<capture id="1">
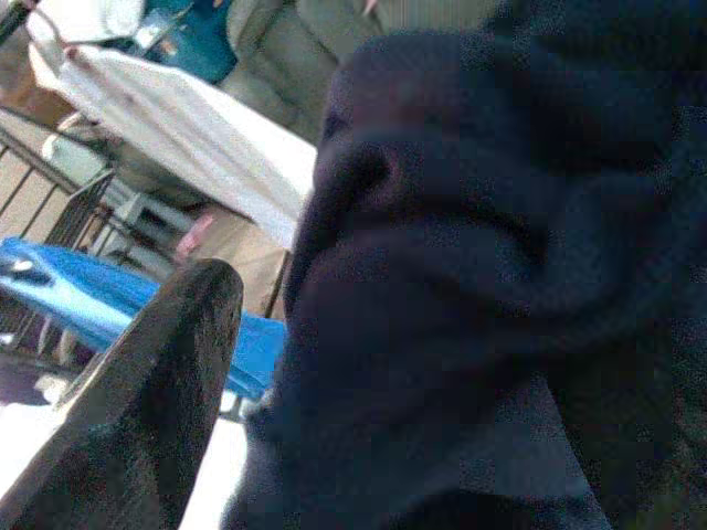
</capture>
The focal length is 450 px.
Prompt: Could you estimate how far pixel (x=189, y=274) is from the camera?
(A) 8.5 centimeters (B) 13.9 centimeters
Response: (A)

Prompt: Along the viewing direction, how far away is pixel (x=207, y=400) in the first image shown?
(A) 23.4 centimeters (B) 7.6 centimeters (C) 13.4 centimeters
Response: (B)

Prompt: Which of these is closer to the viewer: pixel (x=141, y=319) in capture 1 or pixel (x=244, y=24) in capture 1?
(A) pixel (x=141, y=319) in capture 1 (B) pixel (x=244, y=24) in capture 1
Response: (A)

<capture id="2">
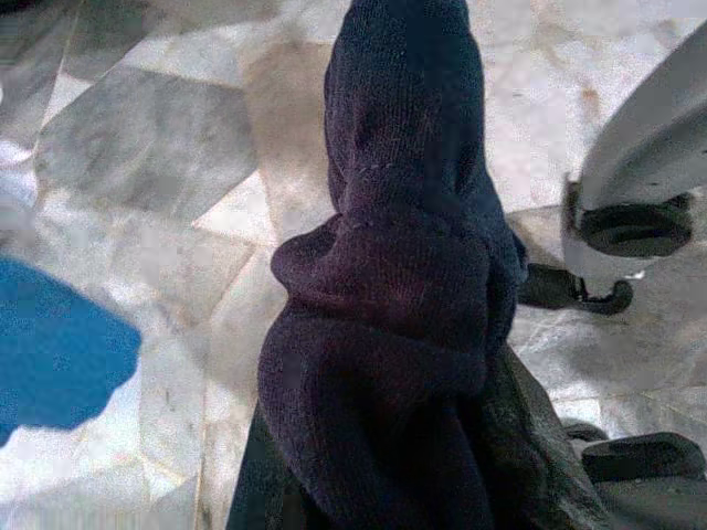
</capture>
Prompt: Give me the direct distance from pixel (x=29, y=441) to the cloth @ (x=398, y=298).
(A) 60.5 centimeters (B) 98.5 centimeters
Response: (B)

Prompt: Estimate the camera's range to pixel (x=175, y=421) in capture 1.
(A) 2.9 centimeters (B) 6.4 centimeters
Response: (B)

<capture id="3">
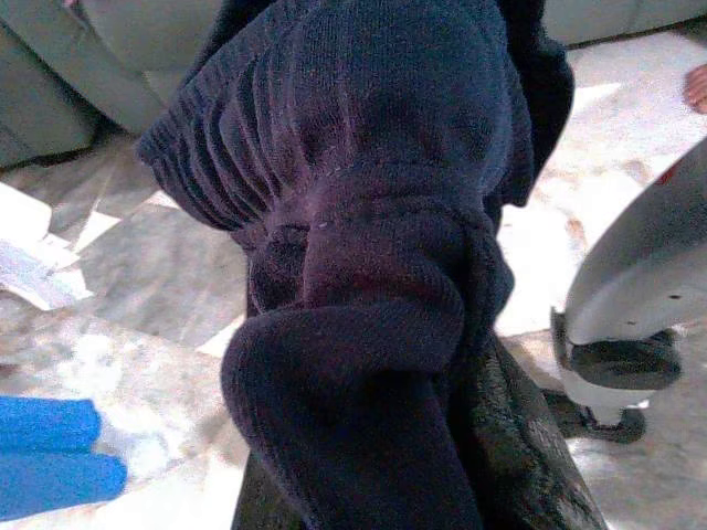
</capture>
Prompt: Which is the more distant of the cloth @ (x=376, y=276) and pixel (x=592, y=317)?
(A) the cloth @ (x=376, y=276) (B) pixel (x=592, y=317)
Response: (B)

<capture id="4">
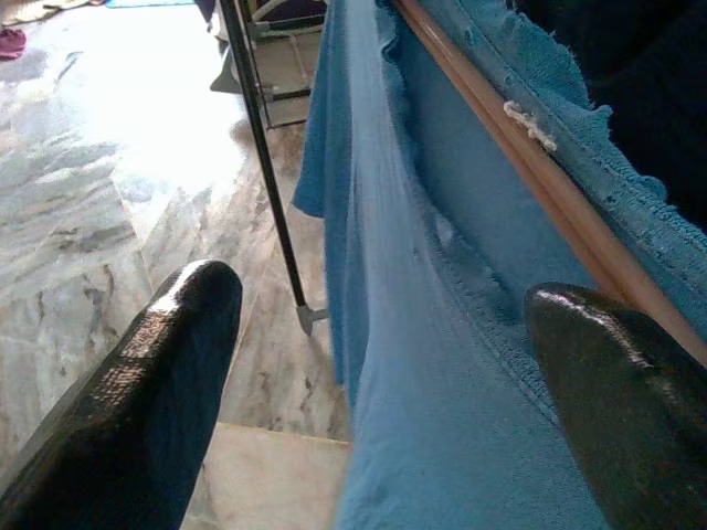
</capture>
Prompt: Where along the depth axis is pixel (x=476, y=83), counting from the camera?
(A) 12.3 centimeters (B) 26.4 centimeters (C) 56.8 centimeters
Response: (A)

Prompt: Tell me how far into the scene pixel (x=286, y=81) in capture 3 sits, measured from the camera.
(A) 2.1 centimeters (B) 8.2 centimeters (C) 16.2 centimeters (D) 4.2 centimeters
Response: (B)

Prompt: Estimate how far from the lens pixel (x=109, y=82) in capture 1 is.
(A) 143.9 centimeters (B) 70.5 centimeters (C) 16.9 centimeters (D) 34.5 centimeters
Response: (B)

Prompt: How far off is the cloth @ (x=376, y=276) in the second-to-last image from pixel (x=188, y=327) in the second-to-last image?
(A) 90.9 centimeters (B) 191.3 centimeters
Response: (A)

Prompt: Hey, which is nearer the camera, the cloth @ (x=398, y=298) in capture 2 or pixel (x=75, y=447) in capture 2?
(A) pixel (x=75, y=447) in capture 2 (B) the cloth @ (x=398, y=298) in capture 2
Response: (B)

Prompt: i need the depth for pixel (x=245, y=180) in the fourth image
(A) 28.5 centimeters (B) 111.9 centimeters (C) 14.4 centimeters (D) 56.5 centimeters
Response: (B)

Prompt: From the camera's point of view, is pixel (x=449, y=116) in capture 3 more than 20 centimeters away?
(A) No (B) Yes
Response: (A)

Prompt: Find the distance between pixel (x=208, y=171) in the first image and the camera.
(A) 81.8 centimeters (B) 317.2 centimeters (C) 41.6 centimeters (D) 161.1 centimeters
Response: (A)

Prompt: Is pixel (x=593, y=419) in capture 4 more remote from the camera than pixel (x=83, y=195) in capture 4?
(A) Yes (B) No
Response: (B)

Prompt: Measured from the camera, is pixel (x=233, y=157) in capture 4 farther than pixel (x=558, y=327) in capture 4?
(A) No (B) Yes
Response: (B)

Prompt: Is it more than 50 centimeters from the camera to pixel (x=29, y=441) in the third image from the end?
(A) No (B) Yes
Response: (B)

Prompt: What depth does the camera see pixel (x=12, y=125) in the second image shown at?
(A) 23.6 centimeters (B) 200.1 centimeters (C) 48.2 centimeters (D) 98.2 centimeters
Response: (D)

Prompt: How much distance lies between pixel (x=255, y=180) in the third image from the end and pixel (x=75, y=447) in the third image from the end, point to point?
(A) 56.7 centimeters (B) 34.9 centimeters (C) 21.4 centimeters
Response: (A)

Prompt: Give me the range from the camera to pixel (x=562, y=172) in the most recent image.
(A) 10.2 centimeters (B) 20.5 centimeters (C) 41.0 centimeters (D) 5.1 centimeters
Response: (A)

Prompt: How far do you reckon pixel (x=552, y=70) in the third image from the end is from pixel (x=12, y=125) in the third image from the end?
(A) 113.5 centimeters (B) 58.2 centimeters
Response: (A)

